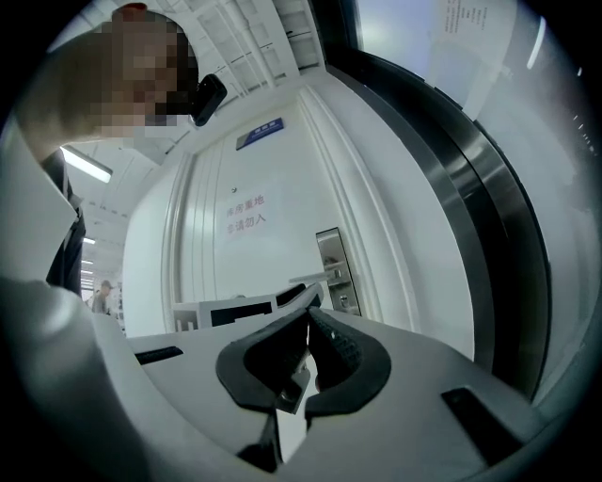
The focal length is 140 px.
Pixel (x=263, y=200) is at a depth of 509 mm.
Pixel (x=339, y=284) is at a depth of 363 mm.
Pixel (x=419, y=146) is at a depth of 324 mm.
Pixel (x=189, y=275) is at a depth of 533 mm.
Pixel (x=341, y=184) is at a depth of 398 mm.
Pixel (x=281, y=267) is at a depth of 425 mm.
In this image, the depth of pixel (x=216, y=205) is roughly 579 mm.
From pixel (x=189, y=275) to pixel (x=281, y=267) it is 468 mm.
